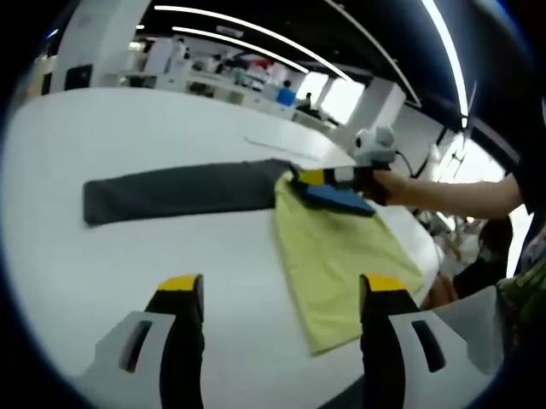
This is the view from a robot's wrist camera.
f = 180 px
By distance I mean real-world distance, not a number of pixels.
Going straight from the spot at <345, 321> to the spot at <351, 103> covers 581.6 centimetres.
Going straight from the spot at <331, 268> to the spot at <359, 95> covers 578.1 centimetres.
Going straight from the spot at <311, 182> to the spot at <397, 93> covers 479.6 centimetres.
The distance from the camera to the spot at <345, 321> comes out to 17.1 centimetres.
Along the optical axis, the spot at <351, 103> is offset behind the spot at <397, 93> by 144.7 centimetres.
